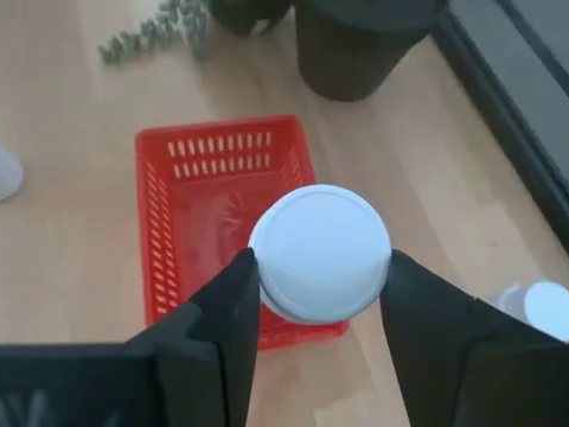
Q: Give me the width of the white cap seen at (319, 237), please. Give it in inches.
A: 1.3 in.
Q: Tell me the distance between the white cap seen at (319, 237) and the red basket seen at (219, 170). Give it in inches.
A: 8.3 in.
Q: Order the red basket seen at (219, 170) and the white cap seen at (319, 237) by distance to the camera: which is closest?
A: The white cap.
